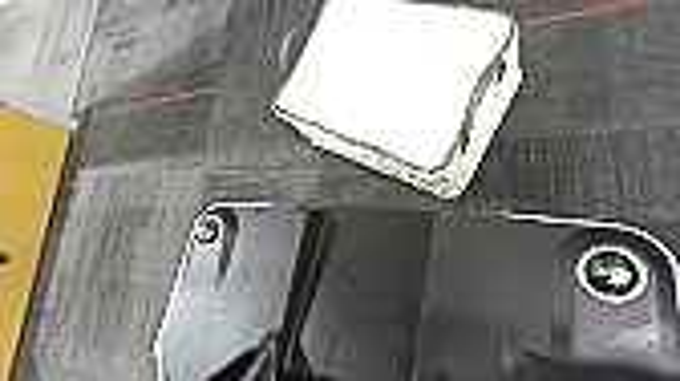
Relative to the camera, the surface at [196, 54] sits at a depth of 117 cm.
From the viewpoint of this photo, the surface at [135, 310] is 103 cm away.
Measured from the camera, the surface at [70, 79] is 152 cm away.
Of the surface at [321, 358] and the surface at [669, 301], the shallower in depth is the surface at [669, 301].
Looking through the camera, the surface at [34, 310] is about 125 cm away.
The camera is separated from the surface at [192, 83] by 115 cm.
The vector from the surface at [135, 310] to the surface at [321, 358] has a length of 79 cm.
